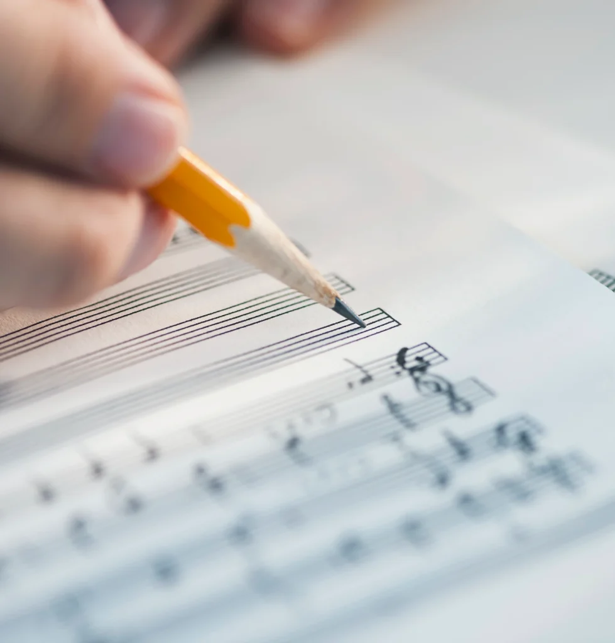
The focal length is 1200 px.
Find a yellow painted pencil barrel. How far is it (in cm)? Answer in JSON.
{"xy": [242, 229], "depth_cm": 19.4}
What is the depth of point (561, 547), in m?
0.174
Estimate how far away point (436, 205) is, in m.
0.246
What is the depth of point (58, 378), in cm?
20.5
